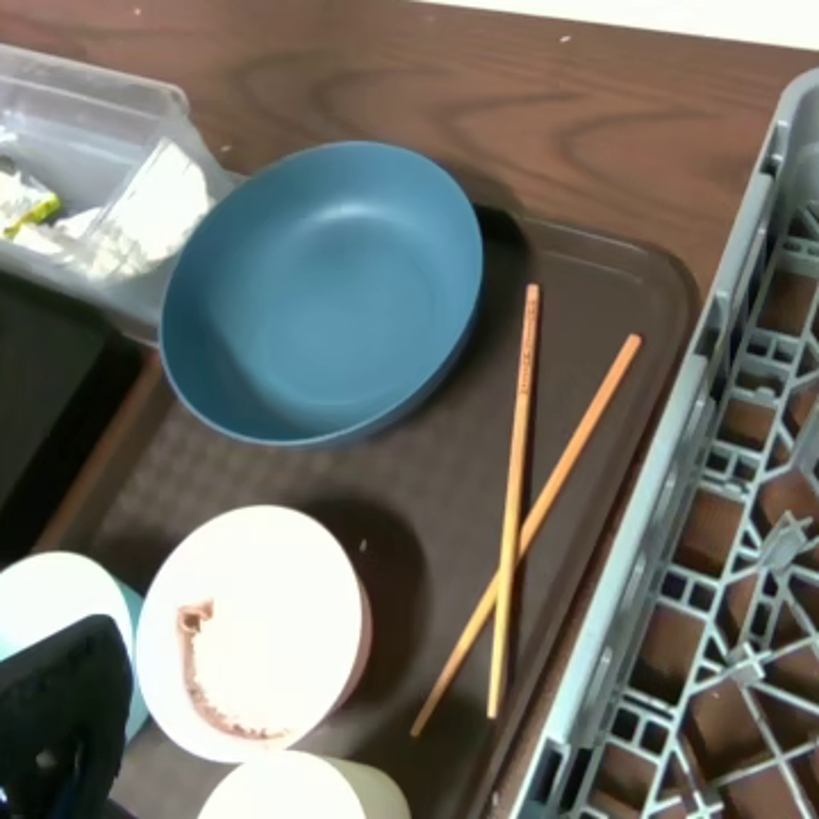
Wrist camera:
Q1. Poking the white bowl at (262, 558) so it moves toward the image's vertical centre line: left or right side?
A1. left

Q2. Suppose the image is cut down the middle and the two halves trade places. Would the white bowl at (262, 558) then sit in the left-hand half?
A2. no

